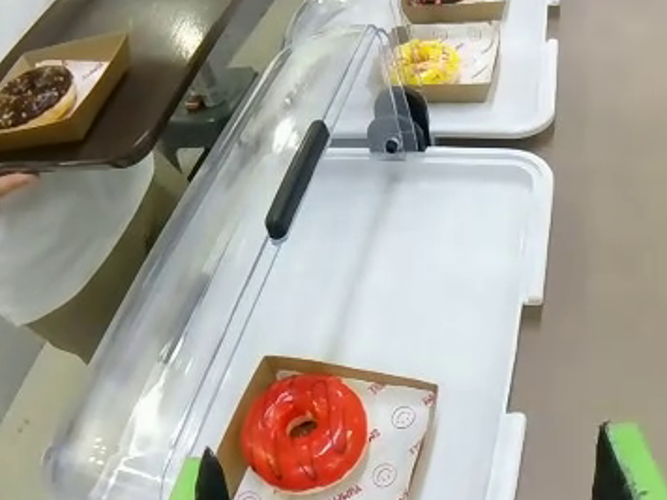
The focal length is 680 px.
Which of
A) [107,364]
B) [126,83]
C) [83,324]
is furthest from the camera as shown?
[83,324]

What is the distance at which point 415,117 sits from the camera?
649 mm

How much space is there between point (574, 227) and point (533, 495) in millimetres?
255

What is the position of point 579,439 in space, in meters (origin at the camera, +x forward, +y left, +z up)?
(0.454, -0.176, -0.136)

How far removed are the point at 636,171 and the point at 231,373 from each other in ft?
1.388

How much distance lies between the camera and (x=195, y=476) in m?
0.126

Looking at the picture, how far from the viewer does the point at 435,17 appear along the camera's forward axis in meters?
0.850

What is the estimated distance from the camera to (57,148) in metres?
0.538

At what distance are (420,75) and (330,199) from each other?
0.609ft

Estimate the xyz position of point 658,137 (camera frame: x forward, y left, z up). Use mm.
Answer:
(638, -333, 116)

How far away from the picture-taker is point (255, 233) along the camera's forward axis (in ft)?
1.300

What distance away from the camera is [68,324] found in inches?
32.31

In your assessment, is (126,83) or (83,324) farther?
(83,324)

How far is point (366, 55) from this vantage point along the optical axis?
20.06 inches

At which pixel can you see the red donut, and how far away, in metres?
(306, 431), 0.483 metres

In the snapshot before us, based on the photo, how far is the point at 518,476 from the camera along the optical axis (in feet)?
1.407

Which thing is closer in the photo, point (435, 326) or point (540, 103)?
point (435, 326)

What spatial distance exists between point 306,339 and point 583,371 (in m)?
0.226
